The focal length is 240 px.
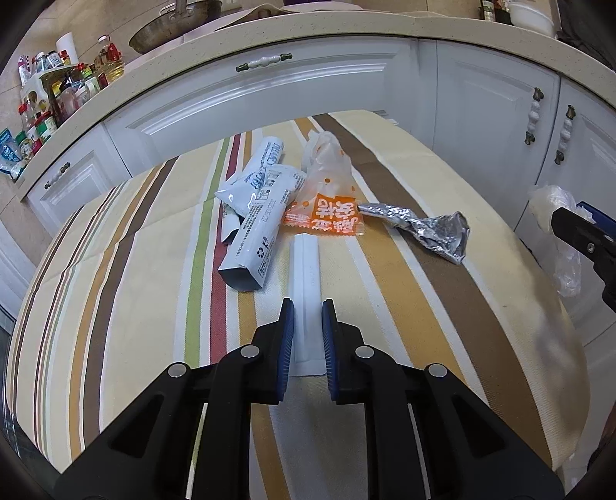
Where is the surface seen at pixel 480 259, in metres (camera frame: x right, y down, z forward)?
(0.119, 0.008, 0.133)

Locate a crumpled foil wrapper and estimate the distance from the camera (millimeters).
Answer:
(431,231), 139 millimeters

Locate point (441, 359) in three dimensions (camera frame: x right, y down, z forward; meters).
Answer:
(0.069, 0.058, 0.100)

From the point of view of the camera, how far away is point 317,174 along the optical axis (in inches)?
6.68

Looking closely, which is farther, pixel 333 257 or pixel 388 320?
pixel 333 257

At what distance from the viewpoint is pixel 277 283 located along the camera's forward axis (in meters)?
0.15

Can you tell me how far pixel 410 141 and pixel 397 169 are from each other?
0.267 feet

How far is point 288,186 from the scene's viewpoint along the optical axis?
17.7cm

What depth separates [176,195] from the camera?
0.865 feet

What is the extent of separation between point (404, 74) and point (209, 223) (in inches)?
24.38

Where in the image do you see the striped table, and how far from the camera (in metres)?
[116,308], 0.158 metres

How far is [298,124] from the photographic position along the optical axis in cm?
35.5

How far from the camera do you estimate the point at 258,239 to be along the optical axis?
13.9 centimetres

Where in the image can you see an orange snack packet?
(327, 219)

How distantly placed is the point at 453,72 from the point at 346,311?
0.61 m

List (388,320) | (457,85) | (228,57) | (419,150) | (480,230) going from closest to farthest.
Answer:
(388,320)
(480,230)
(419,150)
(228,57)
(457,85)

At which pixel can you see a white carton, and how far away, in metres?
[258,235], 0.142 metres

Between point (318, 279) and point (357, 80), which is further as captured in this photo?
point (357, 80)

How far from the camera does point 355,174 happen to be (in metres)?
0.22

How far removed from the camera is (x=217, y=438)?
0.129ft

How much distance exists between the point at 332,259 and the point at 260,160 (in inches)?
5.53

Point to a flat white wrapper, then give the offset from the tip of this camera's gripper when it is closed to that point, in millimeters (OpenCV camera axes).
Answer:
(305, 269), offset (-2, -22, 14)
